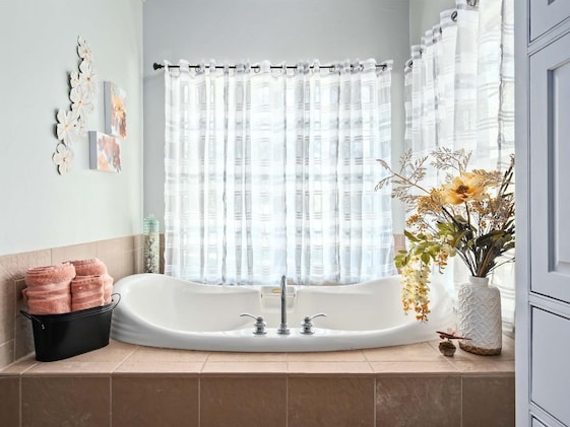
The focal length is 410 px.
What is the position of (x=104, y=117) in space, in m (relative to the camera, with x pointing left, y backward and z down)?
(1.03, -2.33, -0.55)

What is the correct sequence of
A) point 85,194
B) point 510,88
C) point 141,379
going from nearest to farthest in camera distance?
point 141,379 < point 510,88 < point 85,194

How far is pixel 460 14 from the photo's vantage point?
2.05m

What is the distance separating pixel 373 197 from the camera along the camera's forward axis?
9.21 ft

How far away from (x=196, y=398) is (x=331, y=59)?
2.37 m

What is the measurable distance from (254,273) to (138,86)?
1.53m

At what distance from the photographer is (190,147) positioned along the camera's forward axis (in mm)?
2811

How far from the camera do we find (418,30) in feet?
9.15

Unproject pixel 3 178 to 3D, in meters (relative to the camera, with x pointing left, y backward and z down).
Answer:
(1.05, -1.51, -0.13)

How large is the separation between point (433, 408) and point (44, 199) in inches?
69.5

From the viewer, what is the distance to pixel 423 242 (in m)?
1.67

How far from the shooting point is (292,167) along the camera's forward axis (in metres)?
2.82

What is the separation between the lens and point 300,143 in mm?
2805

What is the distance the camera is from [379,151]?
283cm

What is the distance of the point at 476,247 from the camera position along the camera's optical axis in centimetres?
166

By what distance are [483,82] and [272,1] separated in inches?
66.2

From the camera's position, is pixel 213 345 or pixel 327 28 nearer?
pixel 213 345

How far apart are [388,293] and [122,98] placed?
2.01 metres

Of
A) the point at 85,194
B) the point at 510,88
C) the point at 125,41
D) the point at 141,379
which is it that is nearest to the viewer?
the point at 141,379

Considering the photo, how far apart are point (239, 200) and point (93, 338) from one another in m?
1.35

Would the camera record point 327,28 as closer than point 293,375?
No

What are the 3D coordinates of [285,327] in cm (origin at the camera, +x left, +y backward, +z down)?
(0, -191, 53)

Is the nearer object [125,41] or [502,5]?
[502,5]
